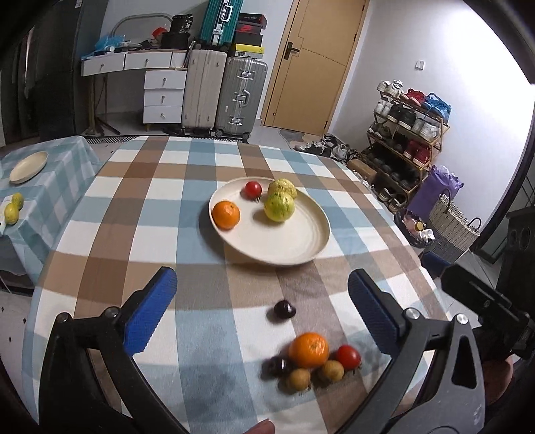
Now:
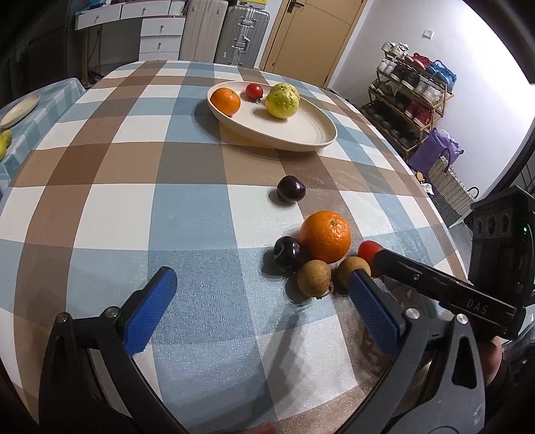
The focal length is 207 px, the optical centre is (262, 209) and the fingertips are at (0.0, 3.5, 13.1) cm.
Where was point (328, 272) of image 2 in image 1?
[307, 378]
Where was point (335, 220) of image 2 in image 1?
[315, 343]
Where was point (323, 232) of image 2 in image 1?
[304, 353]
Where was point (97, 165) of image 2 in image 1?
[121, 287]
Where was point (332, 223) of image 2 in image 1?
[312, 346]
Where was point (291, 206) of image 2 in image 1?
[285, 322]
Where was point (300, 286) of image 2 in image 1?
[288, 387]
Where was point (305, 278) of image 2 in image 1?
[290, 382]
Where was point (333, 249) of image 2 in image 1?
[313, 362]
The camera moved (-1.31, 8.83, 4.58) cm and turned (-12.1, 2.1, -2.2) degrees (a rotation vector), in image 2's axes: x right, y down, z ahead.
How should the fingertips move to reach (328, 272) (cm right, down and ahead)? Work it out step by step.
Match in image 1: (307, 378)
Lens distortion: too large to triangulate
Depth ≈ 13.3 cm
Right of the camera ≈ 4.6 cm
Down from the camera ≈ 4.4 cm
Offset = (right, down, depth) - fingertips = (4.6, 4.4, 13.3) - (0.0, 3.5, 13.1) = (4.6, 0.9, 0.2) cm
Between the fingers? maybe
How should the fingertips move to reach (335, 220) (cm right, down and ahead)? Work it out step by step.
Match in image 1: (315, 343)
Lens distortion: too large to triangulate
Depth ≈ 14.8 cm
Right of the camera ≈ 5.5 cm
Down from the camera ≈ 0.9 cm
Offset = (right, down, depth) - fingertips = (5.5, 0.9, 14.8) - (0.0, 3.5, 13.1) = (5.5, -2.6, 1.7) cm
Between the fingers? no
